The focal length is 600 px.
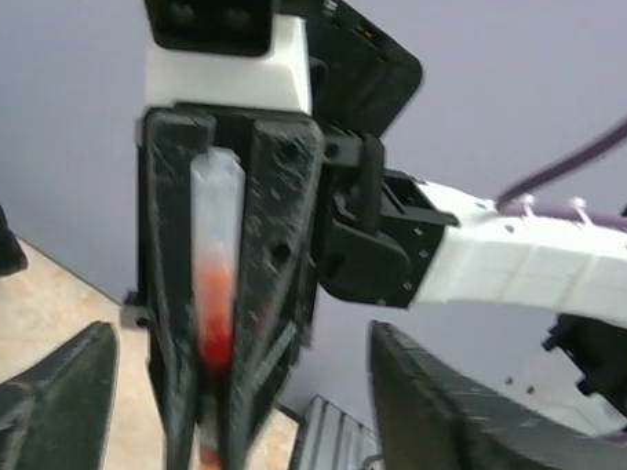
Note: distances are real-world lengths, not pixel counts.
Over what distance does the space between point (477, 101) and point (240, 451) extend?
1.933ft

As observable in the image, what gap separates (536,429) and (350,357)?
755mm

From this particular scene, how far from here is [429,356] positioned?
12.2 centimetres

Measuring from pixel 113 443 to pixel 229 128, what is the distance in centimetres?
48.0

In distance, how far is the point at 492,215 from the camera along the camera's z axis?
0.359m

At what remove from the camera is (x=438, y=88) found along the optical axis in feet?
2.255

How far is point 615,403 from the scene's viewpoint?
428 millimetres

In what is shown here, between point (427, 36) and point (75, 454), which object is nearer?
point (75, 454)

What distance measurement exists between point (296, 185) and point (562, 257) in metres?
0.228

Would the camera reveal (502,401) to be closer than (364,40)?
Yes

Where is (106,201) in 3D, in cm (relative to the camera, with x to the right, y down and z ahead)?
(-28.6, -4.6, 79.7)

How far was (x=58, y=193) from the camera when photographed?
0.803 metres

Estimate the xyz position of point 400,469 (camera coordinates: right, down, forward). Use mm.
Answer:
(17, 46, 118)

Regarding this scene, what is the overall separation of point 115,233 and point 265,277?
2.219 ft

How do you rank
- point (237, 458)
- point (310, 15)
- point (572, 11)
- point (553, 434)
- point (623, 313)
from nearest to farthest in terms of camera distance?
point (553, 434)
point (237, 458)
point (310, 15)
point (623, 313)
point (572, 11)

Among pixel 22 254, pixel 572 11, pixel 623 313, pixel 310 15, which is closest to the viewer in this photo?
pixel 310 15

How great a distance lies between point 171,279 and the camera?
18.6cm

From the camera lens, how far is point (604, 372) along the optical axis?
43.0 cm

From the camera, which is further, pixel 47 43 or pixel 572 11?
pixel 47 43

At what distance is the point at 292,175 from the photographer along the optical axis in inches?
7.65

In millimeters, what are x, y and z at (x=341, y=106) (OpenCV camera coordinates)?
(12, -59, 283)

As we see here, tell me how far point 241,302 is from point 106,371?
5.9 cm

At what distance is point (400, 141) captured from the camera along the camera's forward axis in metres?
0.711
